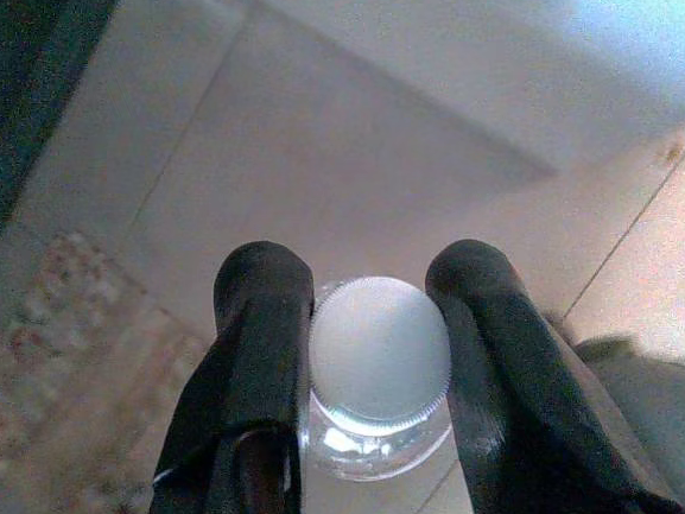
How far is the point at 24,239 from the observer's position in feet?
2.53

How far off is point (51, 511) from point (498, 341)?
953 millimetres

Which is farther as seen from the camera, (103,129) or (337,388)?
(103,129)

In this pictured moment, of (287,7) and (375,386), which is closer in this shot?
(375,386)

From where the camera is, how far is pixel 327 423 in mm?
91

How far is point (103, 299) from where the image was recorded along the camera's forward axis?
74.1cm

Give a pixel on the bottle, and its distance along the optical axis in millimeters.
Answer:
[379,375], 82 millimeters

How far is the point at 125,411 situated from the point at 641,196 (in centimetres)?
79.5

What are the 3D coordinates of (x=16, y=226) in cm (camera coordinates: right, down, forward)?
(-53.5, -5.1, 77.7)

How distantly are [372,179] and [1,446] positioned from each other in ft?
2.44

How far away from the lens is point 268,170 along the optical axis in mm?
683

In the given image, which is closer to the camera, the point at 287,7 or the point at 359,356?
the point at 359,356

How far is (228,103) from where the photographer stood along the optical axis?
69.3cm

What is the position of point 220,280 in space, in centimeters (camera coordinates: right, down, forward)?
(-2.5, 0.5, 9.7)

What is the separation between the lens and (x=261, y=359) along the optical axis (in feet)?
0.22

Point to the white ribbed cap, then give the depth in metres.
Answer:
(381, 348), 0.083 metres

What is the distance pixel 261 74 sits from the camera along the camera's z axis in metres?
0.68

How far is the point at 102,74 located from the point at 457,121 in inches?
21.85

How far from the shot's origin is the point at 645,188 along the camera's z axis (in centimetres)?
61.3
